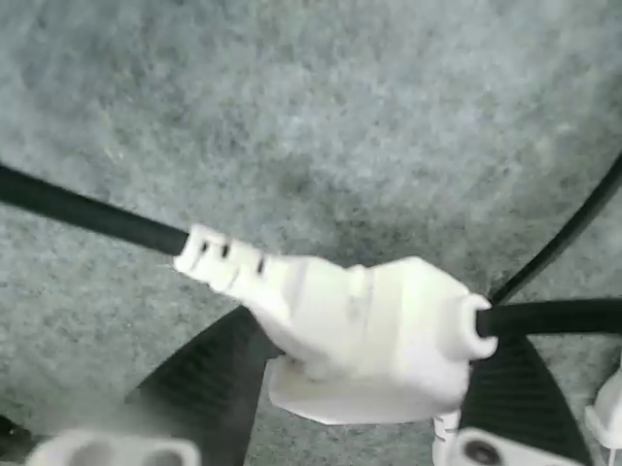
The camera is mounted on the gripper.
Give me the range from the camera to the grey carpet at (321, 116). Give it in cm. approx. 10.6 cm
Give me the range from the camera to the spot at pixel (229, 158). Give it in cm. approx. 10.9 cm
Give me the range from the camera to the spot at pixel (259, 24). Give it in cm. approx. 9.6 cm
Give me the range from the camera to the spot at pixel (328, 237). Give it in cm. approx. 12.3 cm
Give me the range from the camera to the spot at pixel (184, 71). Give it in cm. approx. 9.9 cm
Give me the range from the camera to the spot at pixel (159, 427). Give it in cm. approx. 8.1 cm
